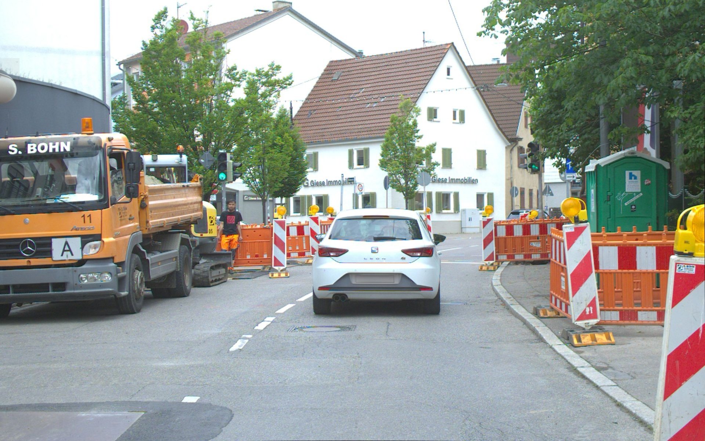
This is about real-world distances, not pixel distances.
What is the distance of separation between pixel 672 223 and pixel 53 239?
9.13m

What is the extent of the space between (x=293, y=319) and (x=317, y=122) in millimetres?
60117

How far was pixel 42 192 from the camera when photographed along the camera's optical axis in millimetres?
18109

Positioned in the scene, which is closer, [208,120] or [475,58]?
[208,120]

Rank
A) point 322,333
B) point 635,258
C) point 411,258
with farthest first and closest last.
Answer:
point 411,258 > point 322,333 > point 635,258

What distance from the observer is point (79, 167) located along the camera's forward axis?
18.3 metres

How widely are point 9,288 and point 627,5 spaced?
887 centimetres

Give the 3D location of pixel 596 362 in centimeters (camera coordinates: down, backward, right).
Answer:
(140, -1207, 236)

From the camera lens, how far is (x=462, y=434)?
8376 millimetres

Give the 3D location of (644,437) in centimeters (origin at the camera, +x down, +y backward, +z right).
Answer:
(148, -849, 199)

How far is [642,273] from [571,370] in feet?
7.18

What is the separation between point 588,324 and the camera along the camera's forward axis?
44.2 feet

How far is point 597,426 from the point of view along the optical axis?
8688 mm

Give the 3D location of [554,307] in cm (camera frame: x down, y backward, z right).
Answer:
(127, -1768, 287)

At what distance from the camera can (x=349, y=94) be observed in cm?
7609

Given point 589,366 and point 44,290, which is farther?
point 44,290

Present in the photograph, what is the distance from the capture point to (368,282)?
16219mm

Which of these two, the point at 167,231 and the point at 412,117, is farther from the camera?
the point at 412,117

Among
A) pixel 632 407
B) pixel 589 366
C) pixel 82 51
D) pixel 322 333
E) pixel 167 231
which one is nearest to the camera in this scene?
pixel 632 407

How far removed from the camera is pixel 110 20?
41542mm

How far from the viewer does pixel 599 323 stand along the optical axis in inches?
530

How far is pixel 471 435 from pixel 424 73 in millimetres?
64783

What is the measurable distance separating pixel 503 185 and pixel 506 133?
3040 mm
